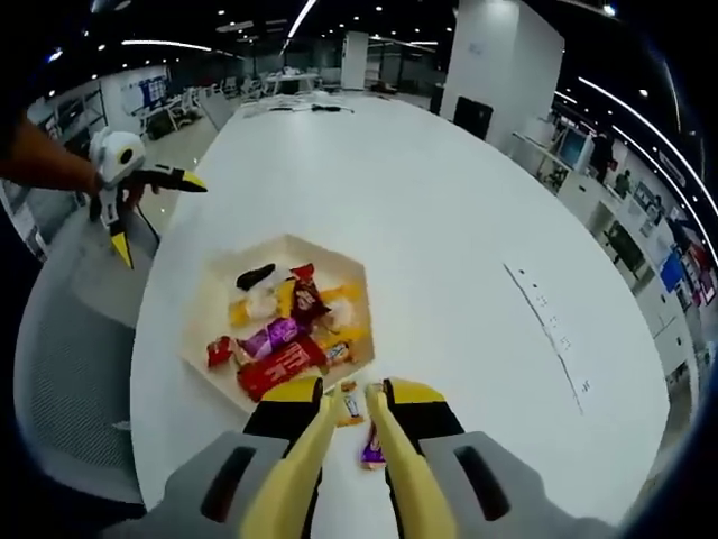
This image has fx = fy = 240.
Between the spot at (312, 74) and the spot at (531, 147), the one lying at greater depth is the spot at (312, 74).
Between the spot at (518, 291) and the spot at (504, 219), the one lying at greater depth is the spot at (504, 219).
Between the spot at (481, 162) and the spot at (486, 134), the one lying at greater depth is the spot at (486, 134).
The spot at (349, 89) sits 4.41 m from the camera.
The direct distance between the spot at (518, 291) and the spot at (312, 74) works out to 5.87 m.
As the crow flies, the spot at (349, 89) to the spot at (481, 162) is 5.55 m.
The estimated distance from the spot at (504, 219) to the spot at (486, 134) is 2.42 m.
